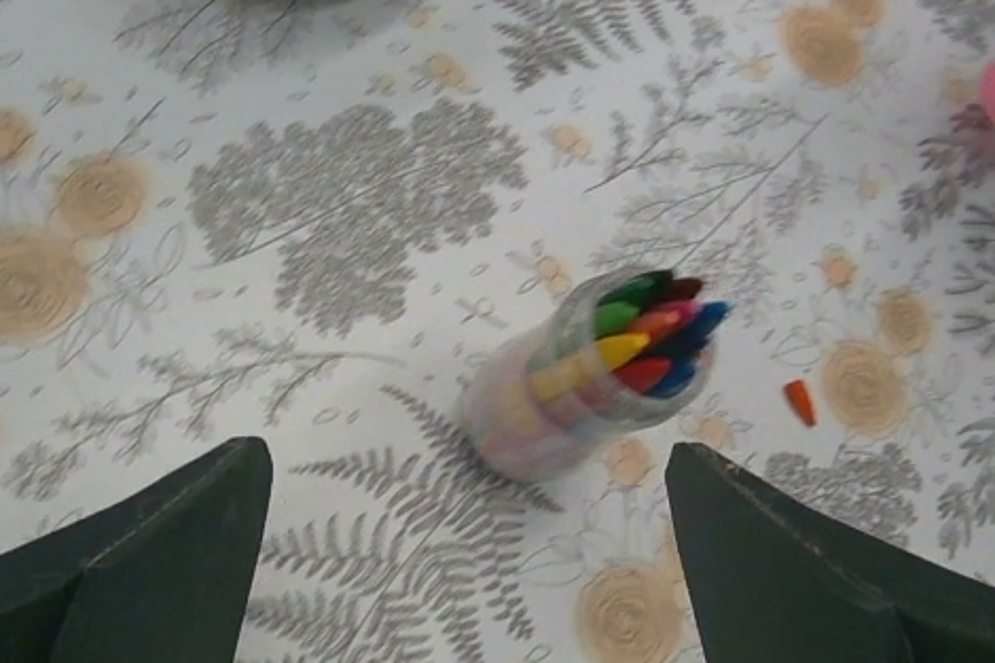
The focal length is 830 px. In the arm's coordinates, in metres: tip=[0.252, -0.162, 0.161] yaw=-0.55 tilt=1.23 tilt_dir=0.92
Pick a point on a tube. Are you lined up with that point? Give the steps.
Tube: pixel (576, 382)
Going straight down, the gripper lands at: (357, 546)
Error right in the image ≈ 0.040 m
Error up in the image ≈ 0.032 m
Image right, in the arm's axes = (cos(yaw), sin(yaw)) = (cos(-0.55), sin(-0.55)) = (0.853, -0.523)
Image up, in the arm's axes = (-sin(yaw), cos(yaw)) = (0.523, 0.853)
Move = error right × image right + error up × image up = 0.040 × (0.853, -0.523) + 0.032 × (0.523, 0.853) = (0.051, 0.006) m
Target = tip + move = (0.252, -0.162) + (0.051, 0.006) = (0.303, -0.156) m
Length of the move = √(0.051² + 0.006²) = 0.051 m
Lined up (within 0.02 m)? 0.051 ≥ 0.02, so no
